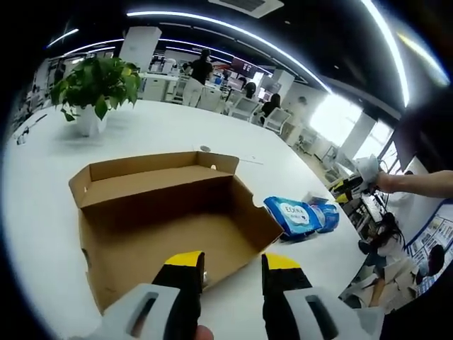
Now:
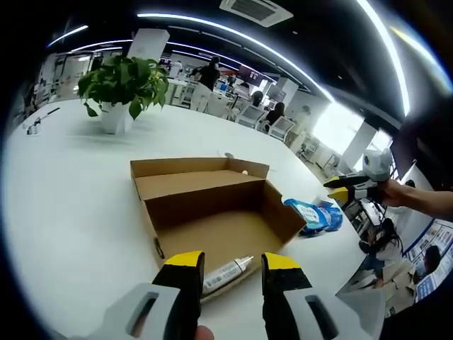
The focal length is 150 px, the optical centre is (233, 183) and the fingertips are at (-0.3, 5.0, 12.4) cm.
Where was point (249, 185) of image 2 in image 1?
[214, 182]
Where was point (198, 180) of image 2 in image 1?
[157, 180]
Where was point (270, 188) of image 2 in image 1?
[238, 185]
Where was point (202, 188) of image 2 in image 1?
[153, 189]
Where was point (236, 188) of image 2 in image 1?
[199, 187]
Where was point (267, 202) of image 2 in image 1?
[236, 203]
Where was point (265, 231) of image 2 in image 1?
[235, 238]
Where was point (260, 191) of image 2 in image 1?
[227, 189]
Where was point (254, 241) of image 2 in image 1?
[218, 250]
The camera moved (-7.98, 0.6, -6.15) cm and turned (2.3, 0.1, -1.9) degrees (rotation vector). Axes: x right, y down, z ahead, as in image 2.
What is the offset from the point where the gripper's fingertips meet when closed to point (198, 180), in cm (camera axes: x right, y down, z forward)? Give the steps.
Match in image 1: (157, 180)
Lens distortion: too large to triangulate
Estimated depth ≈ 30.9 cm
Right of the camera = (x - centre x) × depth / focal length = (198 - 233) × 30.9 / 150 = -7.2 cm
Down from the camera = (y - centre y) × depth / focal length = (180 - 183) × 30.9 / 150 = -0.6 cm
Offset = (right, down, depth) - fingertips = (-7.2, -0.6, 30.9) - (-0.3, 5.0, 12.4) = (-6.9, -5.6, 18.5) cm
Between the fingers? no
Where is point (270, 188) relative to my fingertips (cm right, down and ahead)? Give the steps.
Match in image 1: (238, 185)
Lens distortion: small
With the camera's turn undone = (238, 185) rotated by (-2.3, -0.1, 1.9) degrees = (238, 191)
Disparity in x = 238 - 270 = -32 px
Pixels from centre = 238 - 233 = 5 px
Depth = (focal length × move right - pixels from centre × move ahead) / disparity = (150 × (-7.98) - 5 × (-6.15)) / (-32) = (-1197 - (-30.75)) / (-32) = -1166.25 / (-32) = 36.4 cm
Right of the camera ≈ 9.1 cm
Down from the camera ≈ 1.0 cm
Offset = (right, down, depth) - fingertips = (9.1, 1.0, 36.4) - (-0.3, 5.0, 12.4) = (9.4, -4.0, 24.0) cm
Between the fingers? no
